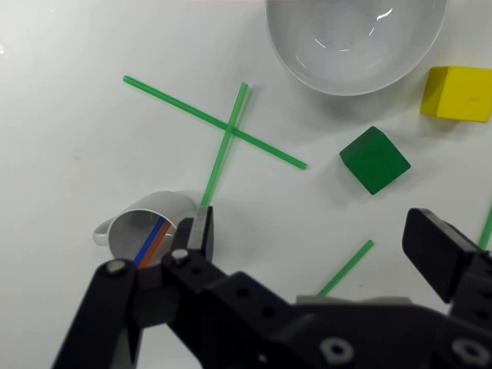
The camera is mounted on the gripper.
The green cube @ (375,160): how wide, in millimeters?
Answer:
50 mm
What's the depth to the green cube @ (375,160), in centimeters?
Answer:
36.9 cm
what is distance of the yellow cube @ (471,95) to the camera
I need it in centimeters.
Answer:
33.7 cm
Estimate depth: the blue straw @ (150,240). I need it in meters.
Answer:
0.429 m
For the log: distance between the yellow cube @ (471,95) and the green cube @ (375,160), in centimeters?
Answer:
10.4 cm
